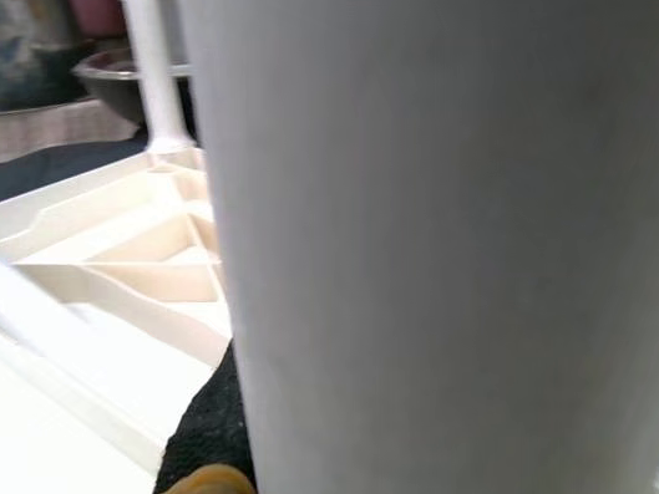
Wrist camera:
<question>What's the camera's distance to pixel (x=465, y=62) in cm? Leave out the unit.</question>
<answer>4.4</answer>
<question>For this image, determine the depth of pixel (x=452, y=385). Give it in cm. Leave out the unit.</question>
<answer>5.4</answer>
<question>How far off is pixel (x=388, y=261) from whoever took this picture in cm? Leave out the unit.</question>
<answer>5.0</answer>
<question>Guess how far pixel (x=216, y=36) is from the lens. Give it in cm. Leave out the unit.</question>
<answer>5.2</answer>
<question>If I'm looking through this camera, how far away is pixel (x=501, y=172) in cm? Leave out the unit.</question>
<answer>4.6</answer>
